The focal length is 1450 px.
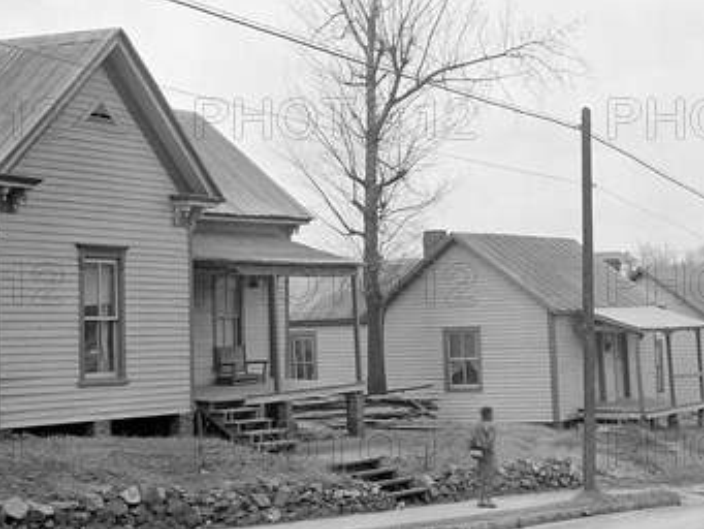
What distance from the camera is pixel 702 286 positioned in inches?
2076

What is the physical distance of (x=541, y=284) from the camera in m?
37.8

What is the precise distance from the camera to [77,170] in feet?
73.8

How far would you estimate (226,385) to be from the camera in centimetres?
2703

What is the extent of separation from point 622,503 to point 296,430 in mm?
6314

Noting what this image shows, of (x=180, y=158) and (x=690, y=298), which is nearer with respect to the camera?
(x=180, y=158)

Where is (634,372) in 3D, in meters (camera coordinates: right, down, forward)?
(8.21, 3.15, 42.12)

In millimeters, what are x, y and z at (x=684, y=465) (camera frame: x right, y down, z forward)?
(7817, 4734, 34146)

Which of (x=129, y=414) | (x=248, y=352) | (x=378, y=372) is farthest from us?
(x=378, y=372)

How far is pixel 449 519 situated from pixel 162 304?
7.00 meters

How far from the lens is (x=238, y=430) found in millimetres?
25262

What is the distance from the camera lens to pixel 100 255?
2297 centimetres

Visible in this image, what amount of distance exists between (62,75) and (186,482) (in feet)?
23.4

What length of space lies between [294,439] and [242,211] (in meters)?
5.71

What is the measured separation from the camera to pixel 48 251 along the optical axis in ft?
71.5

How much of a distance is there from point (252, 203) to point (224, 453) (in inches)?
401

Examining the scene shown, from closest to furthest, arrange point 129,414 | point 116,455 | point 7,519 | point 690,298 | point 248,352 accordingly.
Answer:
1. point 7,519
2. point 116,455
3. point 129,414
4. point 248,352
5. point 690,298

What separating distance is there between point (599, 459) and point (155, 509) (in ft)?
49.2

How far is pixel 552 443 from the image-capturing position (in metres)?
33.3

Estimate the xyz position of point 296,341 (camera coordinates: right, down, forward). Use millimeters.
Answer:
(-1659, 2306, 43550)

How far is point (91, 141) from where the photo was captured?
22.9 m

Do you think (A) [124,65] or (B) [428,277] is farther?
(B) [428,277]

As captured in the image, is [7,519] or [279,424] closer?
[7,519]
